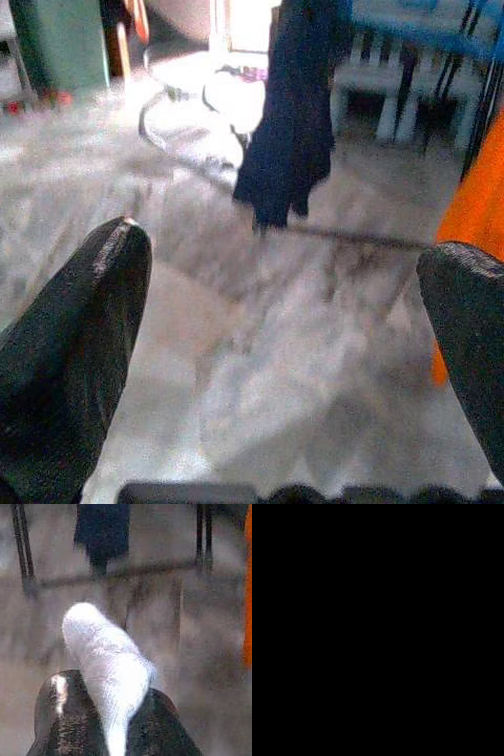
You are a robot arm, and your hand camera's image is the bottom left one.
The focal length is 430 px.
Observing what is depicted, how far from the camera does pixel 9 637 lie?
1143mm

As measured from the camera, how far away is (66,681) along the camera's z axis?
0.272ft

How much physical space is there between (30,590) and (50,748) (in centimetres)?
123.8

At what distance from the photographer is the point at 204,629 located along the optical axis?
1.208 m

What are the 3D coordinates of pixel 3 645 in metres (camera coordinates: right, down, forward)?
(-0.329, 0.040, 1.120)

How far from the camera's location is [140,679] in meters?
0.074

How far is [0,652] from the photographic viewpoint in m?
1.097

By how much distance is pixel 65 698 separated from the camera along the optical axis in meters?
0.076

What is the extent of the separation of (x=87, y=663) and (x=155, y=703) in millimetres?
14

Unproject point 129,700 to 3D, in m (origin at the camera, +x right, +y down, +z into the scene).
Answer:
(0.001, 0.012, 0.071)

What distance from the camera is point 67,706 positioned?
74 mm

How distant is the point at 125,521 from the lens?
2.341ft

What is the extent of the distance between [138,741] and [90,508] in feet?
2.206

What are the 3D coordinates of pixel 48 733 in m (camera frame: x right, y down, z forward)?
(-0.013, 0.017, 0.069)

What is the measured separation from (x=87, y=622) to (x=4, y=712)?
924mm

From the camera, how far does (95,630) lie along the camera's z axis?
0.080 m
